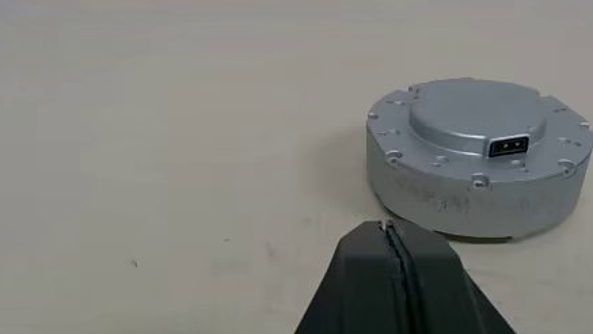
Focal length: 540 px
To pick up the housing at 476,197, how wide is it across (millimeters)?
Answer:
82 mm
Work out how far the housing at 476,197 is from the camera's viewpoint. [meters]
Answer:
0.185 m
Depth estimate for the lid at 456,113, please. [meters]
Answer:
0.207 m
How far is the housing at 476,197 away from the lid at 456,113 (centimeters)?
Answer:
3.9 cm
